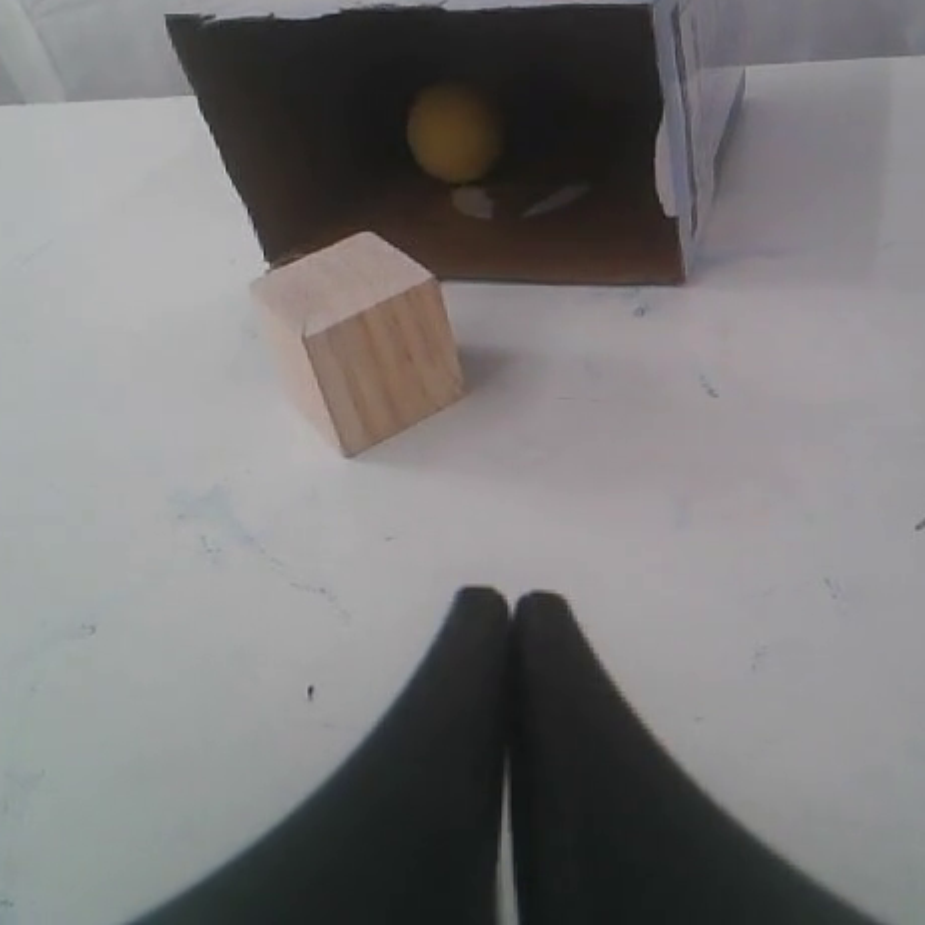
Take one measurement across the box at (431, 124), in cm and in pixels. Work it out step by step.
Real size ≈ 27.3 cm
Edges: (208, 124), (730, 124)
Size in pixels = 730 - 208 = 522 px
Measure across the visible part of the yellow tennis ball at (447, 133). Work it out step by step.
Real size ≈ 5.1 cm
Edges: (408, 133), (502, 133)
Size in pixels = 502 - 408 = 94 px
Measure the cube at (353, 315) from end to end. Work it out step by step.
Real size ≈ 8.3 cm
Edges: (326, 249), (401, 428)
Size in pixels = sqrt((401 - 326)^2 + (428 - 249)^2) = 194 px
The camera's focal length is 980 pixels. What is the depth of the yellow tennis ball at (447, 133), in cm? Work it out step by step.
Depth = focal length * real size / size in pixels = 980 * 5.1 / 94 = 53.2 cm
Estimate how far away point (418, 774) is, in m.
0.077
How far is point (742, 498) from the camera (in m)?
0.350
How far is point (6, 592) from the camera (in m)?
0.374
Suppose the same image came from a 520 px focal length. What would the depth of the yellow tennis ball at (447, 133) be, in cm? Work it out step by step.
Depth = focal length * real size / size in pixels = 520 * 5.1 / 94 = 28.2 cm
